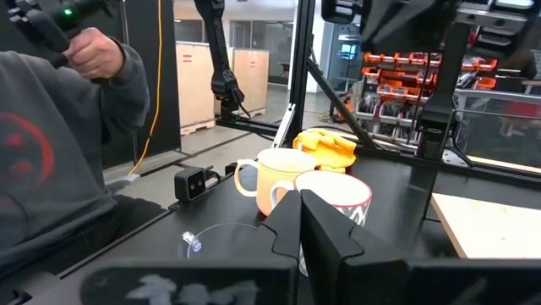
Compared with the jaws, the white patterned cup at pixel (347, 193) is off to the right.
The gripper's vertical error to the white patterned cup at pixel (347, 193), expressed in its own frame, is 83 mm down.
